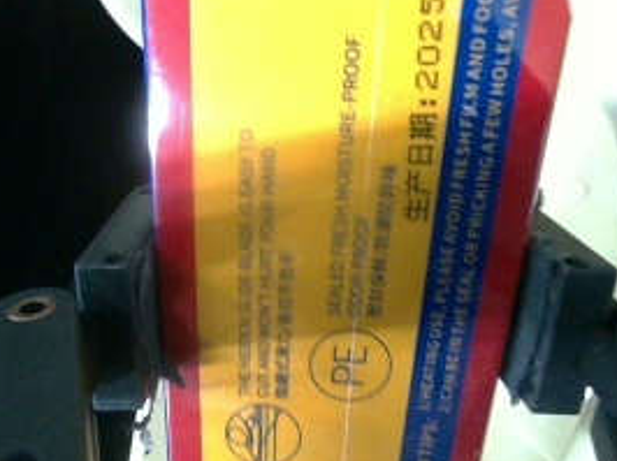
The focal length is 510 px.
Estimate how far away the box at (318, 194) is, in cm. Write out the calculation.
True span ≈ 5.8 cm
Endpoints: (154, 194), (532, 194)
Span in the image = 532 - 154 = 378 px
Depth = focal length × true span / span in the image = 510 × 5.8 / 378 = 7.8 cm
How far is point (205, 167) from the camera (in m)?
0.077
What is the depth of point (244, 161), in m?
0.076
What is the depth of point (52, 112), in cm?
77.3
